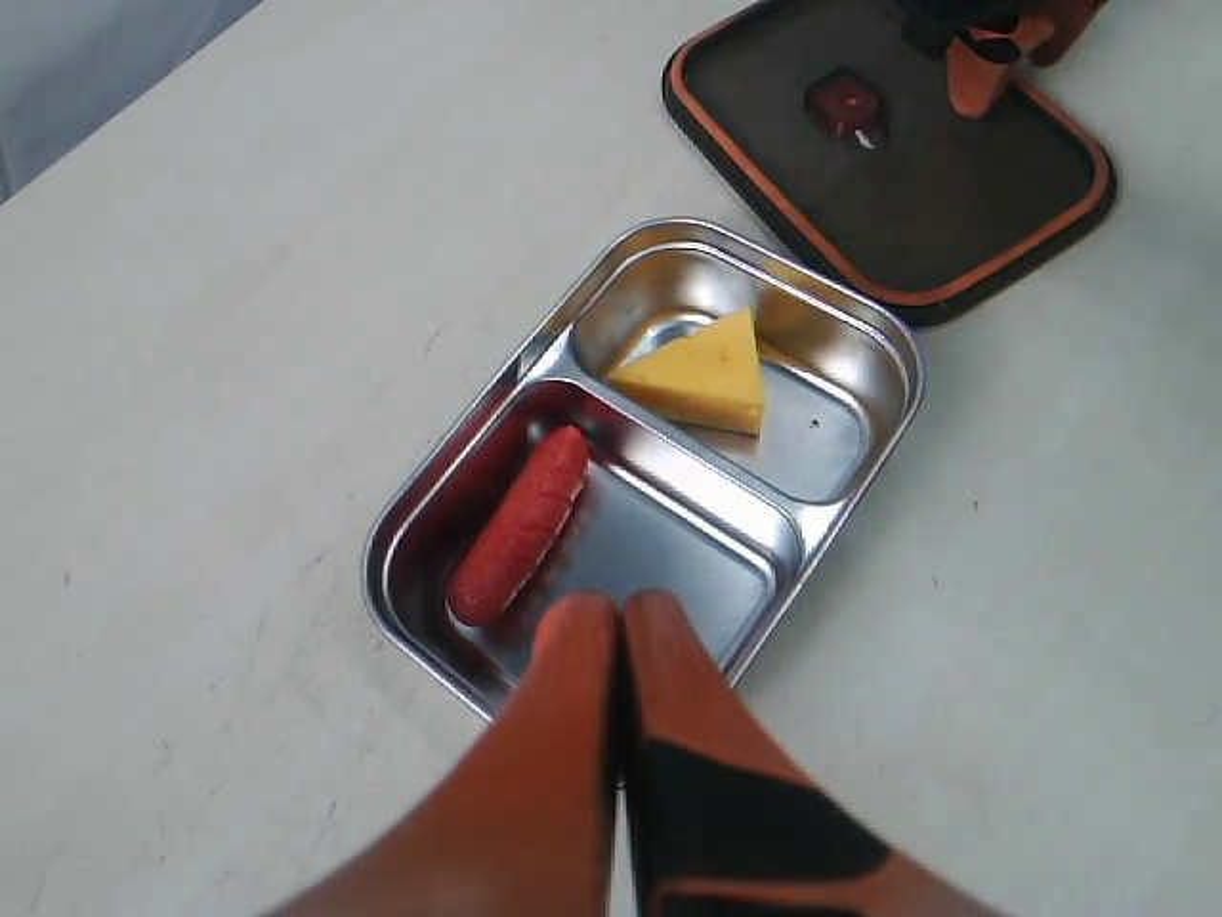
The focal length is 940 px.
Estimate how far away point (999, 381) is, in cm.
43.0
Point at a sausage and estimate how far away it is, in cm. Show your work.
Pixel: (520, 526)
Edge pixels: (460, 622), (584, 436)
Size in pixels = √((584 - 460)² + (622 - 436)²) = 224 px
Actual size ≈ 9.6 cm
Depth = focal length × actual size / size in pixels = 940 × 9.6 / 224 = 40.3 cm
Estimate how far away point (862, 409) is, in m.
0.428
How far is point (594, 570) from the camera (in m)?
0.414
